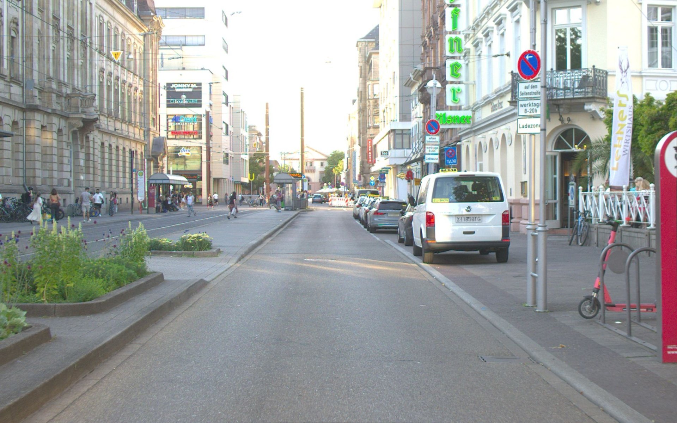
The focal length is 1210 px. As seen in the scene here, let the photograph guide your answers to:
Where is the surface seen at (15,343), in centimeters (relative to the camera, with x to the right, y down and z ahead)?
(-257, 108, 969)

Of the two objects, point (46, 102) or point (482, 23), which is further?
point (46, 102)

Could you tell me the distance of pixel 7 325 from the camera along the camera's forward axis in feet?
35.0

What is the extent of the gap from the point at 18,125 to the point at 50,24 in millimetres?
8088

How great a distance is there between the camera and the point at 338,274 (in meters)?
21.9

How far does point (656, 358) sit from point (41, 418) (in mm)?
5842

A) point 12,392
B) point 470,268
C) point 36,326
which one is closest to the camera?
point 12,392

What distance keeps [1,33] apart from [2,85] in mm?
2707

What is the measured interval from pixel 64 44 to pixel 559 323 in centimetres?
6279

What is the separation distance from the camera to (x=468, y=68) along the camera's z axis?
5621 cm

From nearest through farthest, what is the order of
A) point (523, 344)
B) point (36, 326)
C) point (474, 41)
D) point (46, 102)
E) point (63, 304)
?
point (36, 326)
point (523, 344)
point (63, 304)
point (474, 41)
point (46, 102)

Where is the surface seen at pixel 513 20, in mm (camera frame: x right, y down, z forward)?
(6930, -7247, 47231)

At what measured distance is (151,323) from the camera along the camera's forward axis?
1310 centimetres

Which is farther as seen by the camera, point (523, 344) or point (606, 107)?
point (606, 107)

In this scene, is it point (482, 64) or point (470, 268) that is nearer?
point (470, 268)

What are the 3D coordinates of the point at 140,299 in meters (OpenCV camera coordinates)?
(-2.44, 1.14, 15.06)

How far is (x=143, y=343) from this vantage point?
39.3 feet

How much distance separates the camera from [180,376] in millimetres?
9914

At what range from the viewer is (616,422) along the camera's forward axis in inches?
321

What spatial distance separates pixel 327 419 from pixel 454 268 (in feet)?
52.3

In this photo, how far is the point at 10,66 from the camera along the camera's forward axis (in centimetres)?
6432

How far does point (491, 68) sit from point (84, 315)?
142ft

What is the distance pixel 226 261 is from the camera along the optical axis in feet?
84.1
